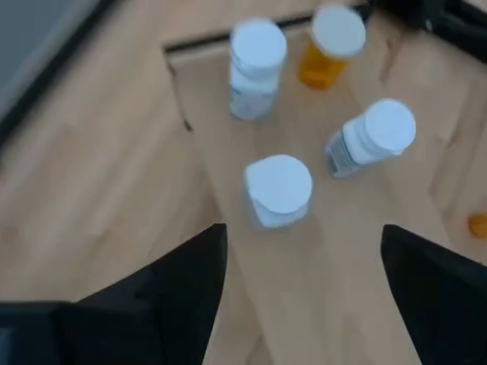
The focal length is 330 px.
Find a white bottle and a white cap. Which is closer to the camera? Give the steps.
White bottle: at (375, 136), depth ≈ 23.1 cm
White cap: at (337, 24), depth ≈ 26.7 cm
Depths: 23.1 < 26.7
Answer: white bottle
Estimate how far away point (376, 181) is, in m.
0.315
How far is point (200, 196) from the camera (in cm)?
43.0
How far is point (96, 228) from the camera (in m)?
0.402
